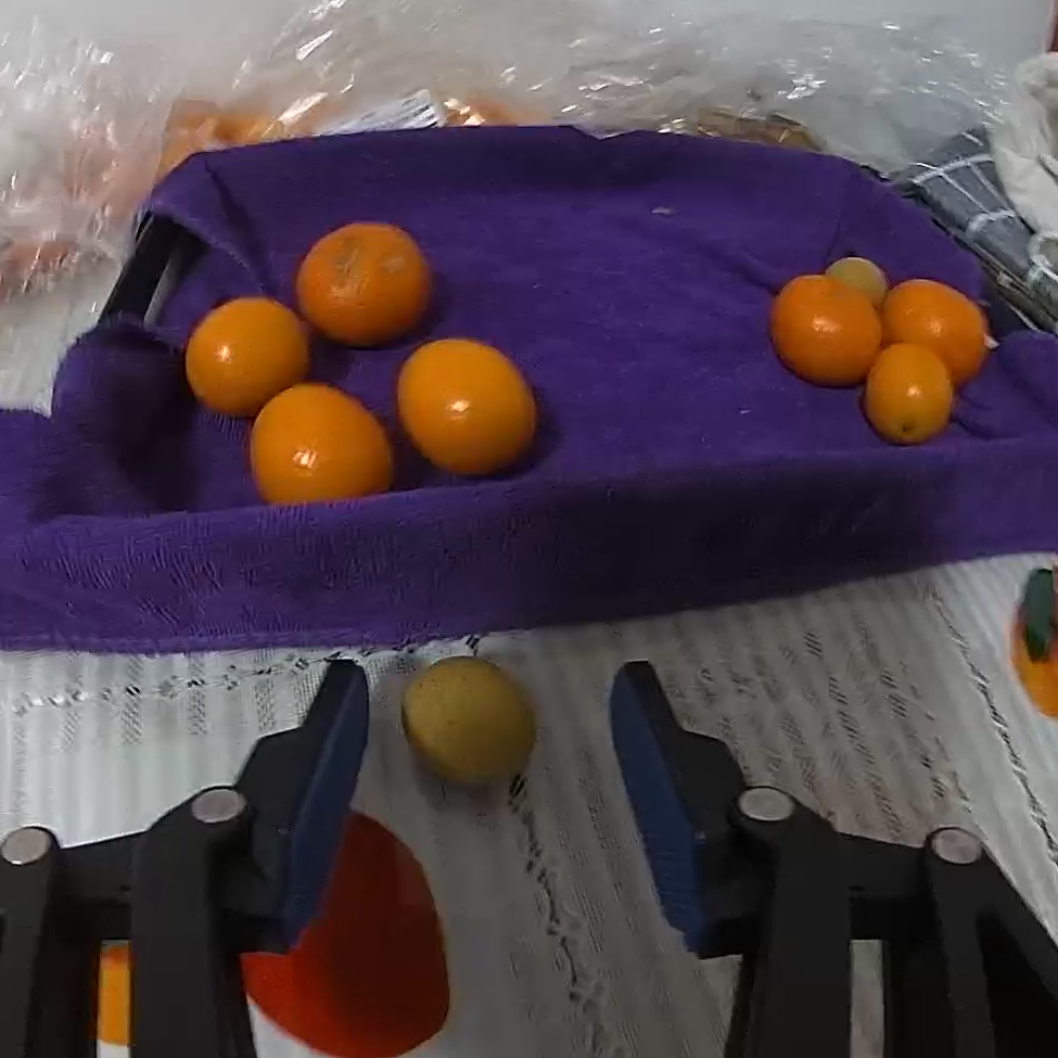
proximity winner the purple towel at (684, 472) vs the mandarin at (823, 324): the purple towel
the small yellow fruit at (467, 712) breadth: 2.3 cm
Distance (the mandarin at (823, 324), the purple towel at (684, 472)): 10.2 cm
